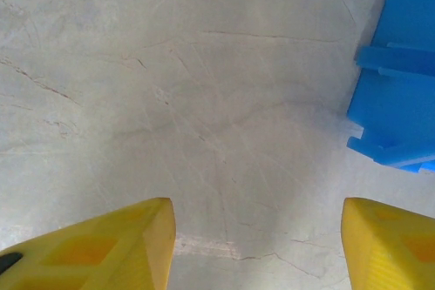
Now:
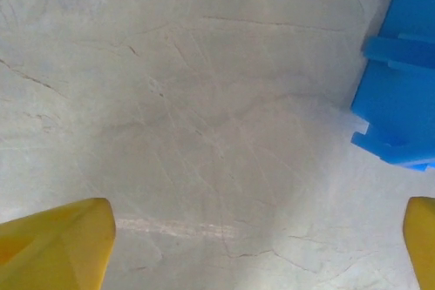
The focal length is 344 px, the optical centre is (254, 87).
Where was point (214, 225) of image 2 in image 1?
[218, 227]
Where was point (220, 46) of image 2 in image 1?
[220, 58]
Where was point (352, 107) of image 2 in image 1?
[348, 113]
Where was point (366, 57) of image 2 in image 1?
[359, 66]
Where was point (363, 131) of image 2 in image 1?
[359, 136]
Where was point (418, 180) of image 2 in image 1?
[418, 186]
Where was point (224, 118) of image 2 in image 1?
[225, 124]
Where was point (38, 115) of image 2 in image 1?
[56, 122]
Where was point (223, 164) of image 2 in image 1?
[226, 168]
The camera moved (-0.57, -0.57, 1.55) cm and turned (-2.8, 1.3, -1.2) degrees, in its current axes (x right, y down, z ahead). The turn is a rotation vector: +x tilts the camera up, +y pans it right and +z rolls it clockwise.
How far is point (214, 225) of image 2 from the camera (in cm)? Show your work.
Same point in image 1: (218, 227)
Lens distortion: small
With the camera's turn undone = (218, 227) rotated by (2.8, -1.3, 1.2) degrees = (208, 207)
Disparity in y = 207 - 225 = -18 px
Pixels from centre = 207 - 87 = 120 px
Depth = (focal length × move down - pixels from centre × move ahead) / disparity = (344 × (-0.57) - 120 × 1.55) / (-18) = (-196.08 - 186) / (-18) = -382.08 / (-18) = 21.2 cm
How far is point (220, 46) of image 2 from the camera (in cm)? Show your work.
Same point in image 1: (220, 58)
Lens distortion: small
With the camera's turn undone = (220, 58) rotated by (2.8, -1.3, 1.2) degrees = (213, 40)
Disparity in x = 213 - 220 = -7 px, too small to triangulate
Depth by eye ≈ 19.1 cm
